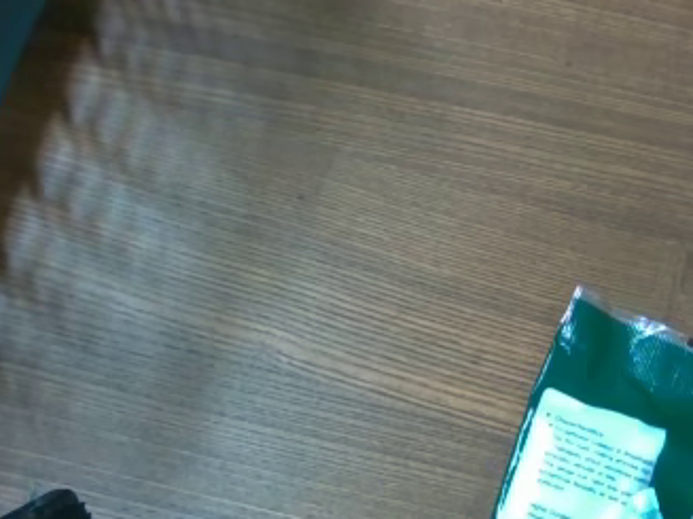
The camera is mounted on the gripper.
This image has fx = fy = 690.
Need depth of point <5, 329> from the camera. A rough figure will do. About 12 in.
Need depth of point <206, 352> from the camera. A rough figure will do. About 12 in.
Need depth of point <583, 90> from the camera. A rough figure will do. About 12 in.
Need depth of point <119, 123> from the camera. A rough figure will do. About 13 in.
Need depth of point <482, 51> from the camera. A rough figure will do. About 13 in.
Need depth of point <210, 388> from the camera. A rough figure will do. About 12 in.
